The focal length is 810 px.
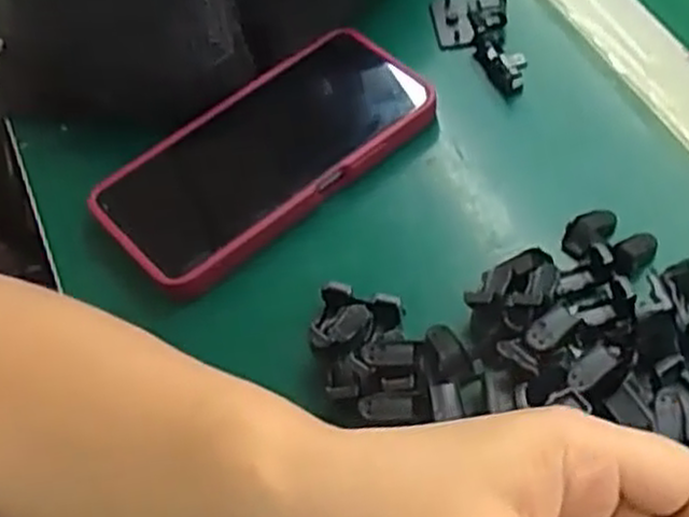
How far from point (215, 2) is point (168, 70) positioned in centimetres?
4.2

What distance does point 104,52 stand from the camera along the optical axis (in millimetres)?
446

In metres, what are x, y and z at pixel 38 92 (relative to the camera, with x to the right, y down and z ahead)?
(-0.156, -0.085, 0.460)

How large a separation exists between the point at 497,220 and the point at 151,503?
207 millimetres

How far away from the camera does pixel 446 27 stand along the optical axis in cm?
45.9

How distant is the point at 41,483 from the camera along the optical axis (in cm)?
28.7

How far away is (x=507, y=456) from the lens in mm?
206

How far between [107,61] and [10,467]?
0.231 m

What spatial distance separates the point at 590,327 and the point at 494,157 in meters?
0.115

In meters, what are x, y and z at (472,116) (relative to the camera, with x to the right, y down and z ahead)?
(0.070, -0.074, 0.433)

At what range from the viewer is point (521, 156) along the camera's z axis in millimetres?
405

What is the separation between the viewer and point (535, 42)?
1.461ft

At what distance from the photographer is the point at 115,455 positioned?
0.853ft

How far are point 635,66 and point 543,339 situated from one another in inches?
7.46

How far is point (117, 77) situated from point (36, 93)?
51mm

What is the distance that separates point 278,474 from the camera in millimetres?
223

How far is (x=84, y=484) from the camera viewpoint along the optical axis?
0.894 ft

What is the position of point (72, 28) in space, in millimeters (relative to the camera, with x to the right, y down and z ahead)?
(-136, -116, 453)
